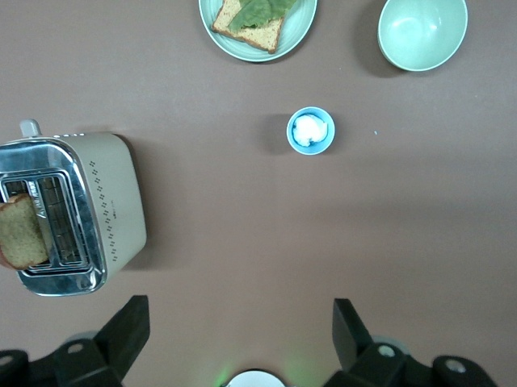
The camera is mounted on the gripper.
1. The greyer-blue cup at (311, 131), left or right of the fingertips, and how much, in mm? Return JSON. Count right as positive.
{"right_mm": 97}
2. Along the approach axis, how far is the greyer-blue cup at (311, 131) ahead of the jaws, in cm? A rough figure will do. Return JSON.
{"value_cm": 39}
